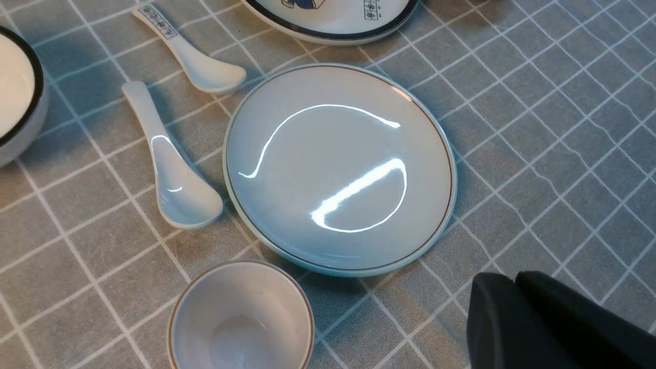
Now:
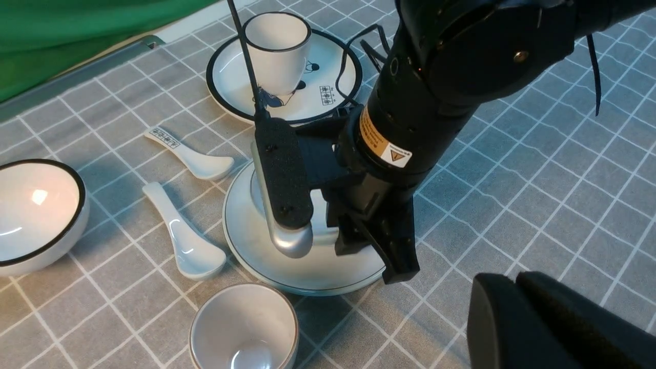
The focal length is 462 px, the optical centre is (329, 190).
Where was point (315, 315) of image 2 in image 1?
[321, 294]
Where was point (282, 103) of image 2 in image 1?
[313, 5]
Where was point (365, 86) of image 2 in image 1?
[420, 5]
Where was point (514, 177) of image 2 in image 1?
[576, 160]
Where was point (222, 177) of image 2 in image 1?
[227, 92]
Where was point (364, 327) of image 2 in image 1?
[379, 320]
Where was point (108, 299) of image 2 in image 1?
[63, 230]
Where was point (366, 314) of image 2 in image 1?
[383, 304]
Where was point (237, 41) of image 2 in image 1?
out of view
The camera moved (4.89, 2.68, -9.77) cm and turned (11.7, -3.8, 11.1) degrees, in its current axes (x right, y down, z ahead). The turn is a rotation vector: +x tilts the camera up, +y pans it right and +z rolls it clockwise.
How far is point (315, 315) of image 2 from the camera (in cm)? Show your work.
Same point in image 1: (321, 294)
Lens distortion: small
Corrected for the turn = (321, 294) rotated by (-11.7, 3.8, -11.1) degrees = (383, 396)
Shift in y = 396 - 315 = 81 px
Pixels from centre = 396 - 190 = 206 px
Depth = (focal length × move down - pixels from centre × move ahead) / shift = (462 × 2.68 - 206 × (-9.77)) / 81 = (1238.16 - (-2012.62)) / 81 = 3250.78 / 81 = 40.1 cm
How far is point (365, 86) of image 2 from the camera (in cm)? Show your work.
Same point in image 1: (420, 5)
Lens distortion: small
Corrected for the turn = (420, 5) rotated by (-11.7, 3.8, -11.1) degrees = (419, 90)
Shift in x = 419 - 365 = 54 px
Pixels from centre = 419 - 329 = 90 px
Depth = (focal length × move right - pixels from centre × move ahead) / shift = (462 × 4.89 - 90 × (-9.77)) / 54 = (2259.18 - (-879.3)) / 54 = 3138.48 / 54 = 58.1 cm
